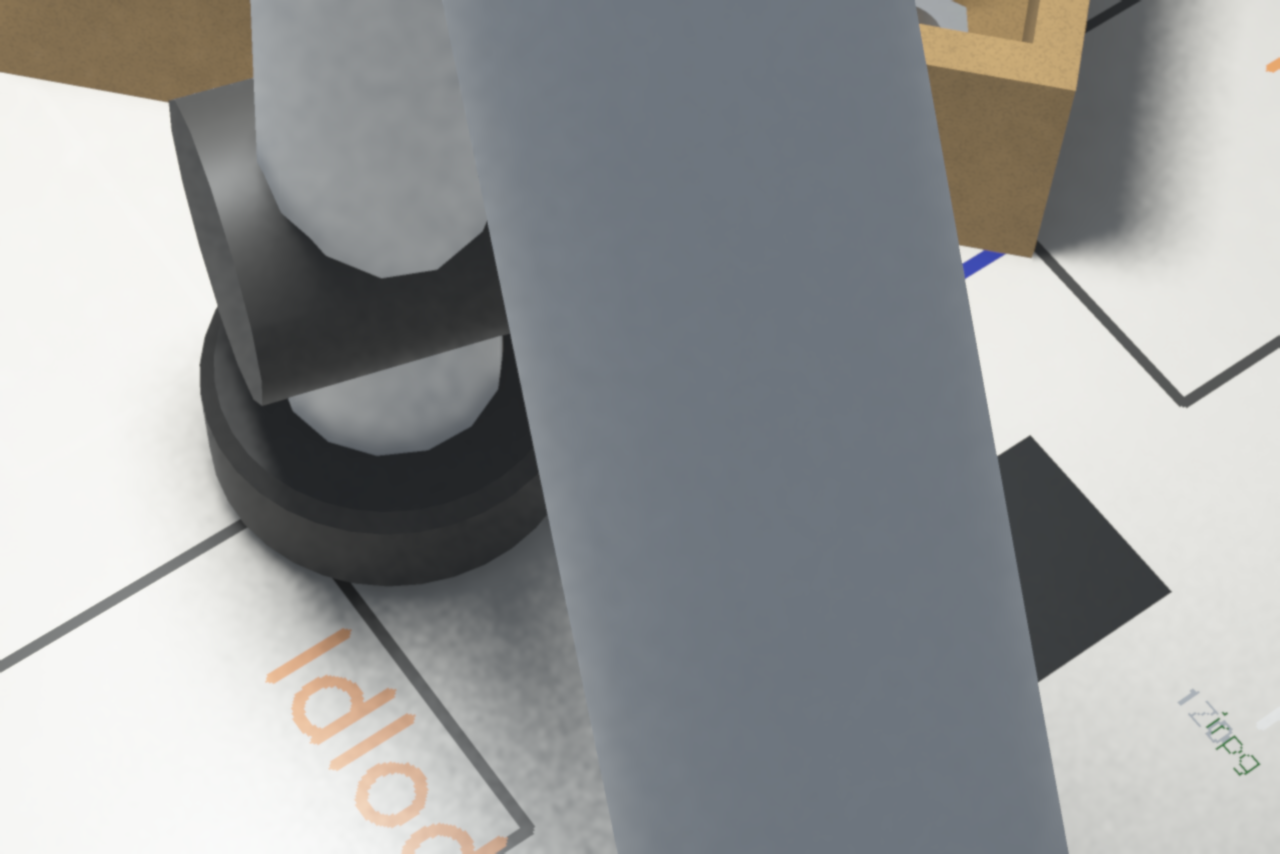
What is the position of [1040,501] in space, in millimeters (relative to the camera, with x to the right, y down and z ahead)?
(103, 19, 780)

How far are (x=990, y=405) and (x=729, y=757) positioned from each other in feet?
1.479

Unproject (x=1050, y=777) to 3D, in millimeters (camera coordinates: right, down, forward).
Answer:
(51, 43, 373)

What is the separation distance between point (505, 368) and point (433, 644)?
71 mm

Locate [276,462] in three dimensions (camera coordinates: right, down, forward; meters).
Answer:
(-0.089, 0.009, 0.738)

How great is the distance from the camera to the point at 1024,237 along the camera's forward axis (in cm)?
81.1

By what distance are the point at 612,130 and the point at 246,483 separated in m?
0.413

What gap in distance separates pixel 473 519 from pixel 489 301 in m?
0.077

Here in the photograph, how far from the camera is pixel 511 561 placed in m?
0.766

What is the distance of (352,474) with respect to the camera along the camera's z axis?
2.418 feet

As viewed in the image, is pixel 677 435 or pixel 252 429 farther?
pixel 252 429

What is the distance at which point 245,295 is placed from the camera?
25.88 inches

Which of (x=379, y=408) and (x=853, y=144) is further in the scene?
(x=379, y=408)

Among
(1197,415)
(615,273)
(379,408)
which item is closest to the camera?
(615,273)

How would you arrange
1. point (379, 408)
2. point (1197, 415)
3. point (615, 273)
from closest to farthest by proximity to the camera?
1. point (615, 273)
2. point (379, 408)
3. point (1197, 415)

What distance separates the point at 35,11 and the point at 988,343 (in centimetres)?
27.0

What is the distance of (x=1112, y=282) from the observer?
816 mm

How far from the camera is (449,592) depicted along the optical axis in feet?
2.496

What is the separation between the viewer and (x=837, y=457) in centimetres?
34.7

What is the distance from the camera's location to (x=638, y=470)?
0.350 m

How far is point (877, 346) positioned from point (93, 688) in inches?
17.08

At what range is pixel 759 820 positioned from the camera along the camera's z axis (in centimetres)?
35.4

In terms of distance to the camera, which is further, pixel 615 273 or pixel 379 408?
pixel 379 408
